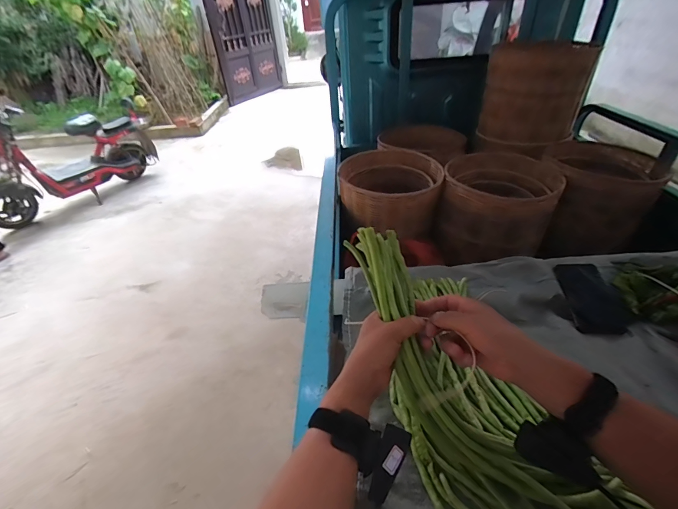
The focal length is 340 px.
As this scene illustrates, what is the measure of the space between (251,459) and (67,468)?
0.704 m

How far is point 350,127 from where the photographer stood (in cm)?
161.4

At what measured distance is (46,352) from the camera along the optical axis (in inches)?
68.45

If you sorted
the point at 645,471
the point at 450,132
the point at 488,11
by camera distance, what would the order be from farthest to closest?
the point at 488,11, the point at 450,132, the point at 645,471

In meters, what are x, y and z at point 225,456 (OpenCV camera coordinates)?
(-0.515, 0.916, 1.521)

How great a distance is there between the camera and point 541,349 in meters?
0.338

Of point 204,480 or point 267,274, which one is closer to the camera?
point 204,480

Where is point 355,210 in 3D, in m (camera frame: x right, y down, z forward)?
(0.053, -0.140, 1.067)

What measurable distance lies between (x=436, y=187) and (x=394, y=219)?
158 mm

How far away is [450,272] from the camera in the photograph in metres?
0.782

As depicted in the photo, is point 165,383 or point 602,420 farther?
point 165,383

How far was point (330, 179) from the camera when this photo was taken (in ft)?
2.928

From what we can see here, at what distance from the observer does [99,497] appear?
1.251 m

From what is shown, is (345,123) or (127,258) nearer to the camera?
(345,123)

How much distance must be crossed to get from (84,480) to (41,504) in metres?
0.131

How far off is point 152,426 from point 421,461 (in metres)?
1.413

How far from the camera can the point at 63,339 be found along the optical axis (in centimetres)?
181.4

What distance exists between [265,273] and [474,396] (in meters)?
1.830

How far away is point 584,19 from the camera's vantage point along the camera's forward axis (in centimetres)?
115.8

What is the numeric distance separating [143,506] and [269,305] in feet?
3.832

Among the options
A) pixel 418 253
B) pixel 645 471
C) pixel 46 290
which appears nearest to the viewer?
pixel 645 471

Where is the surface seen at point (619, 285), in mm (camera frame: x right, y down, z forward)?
(590, 64, 706)

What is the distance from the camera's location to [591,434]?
323 mm
